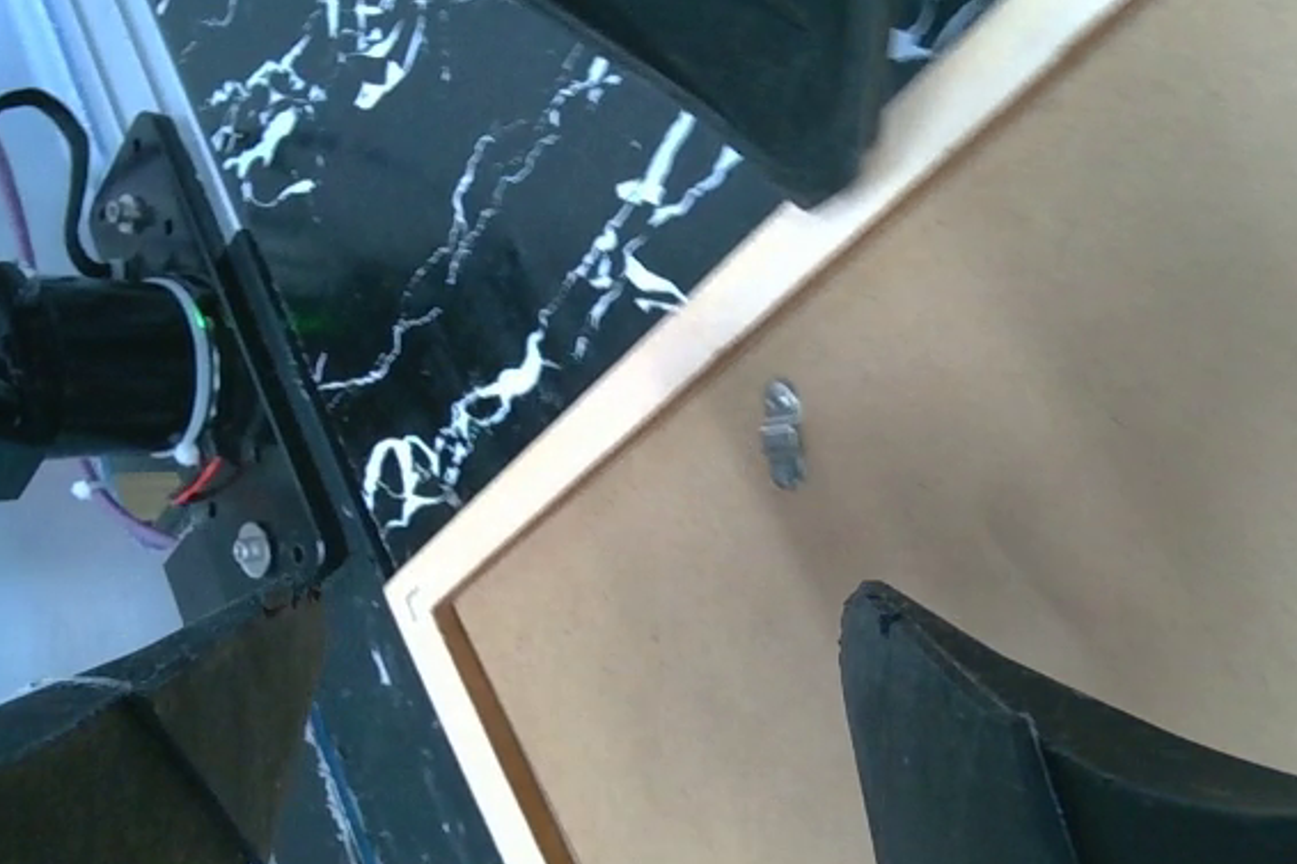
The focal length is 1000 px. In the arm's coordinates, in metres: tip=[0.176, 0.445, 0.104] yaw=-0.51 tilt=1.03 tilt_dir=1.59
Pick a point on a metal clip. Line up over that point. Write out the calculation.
Metal clip: pixel (782, 438)
Going straight down, the gripper lands at: (812, 554)
Gap right in the picture: about -0.006 m
Gap up in the picture: about 0.023 m
Picture right, in the arm's axes = (cos(yaw), sin(yaw)) = (cos(-0.51), sin(-0.51)) = (0.873, -0.488)
Picture up, in the arm's axes = (-sin(yaw), cos(yaw)) = (0.488, 0.873)
Move = gap right * picture right + gap up * picture up = -0.006 * (0.873, -0.488) + 0.023 * (0.488, 0.873) = (0.006, 0.023) m
Goal = tip + move = (0.176, 0.445) + (0.006, 0.023) = (0.182, 0.468) m
Distance to move = sqrt(0.006^2 + 0.023^2) = 0.024 m
Already lined up (within 0.02 m)? 0.024 >= 0.02, so no
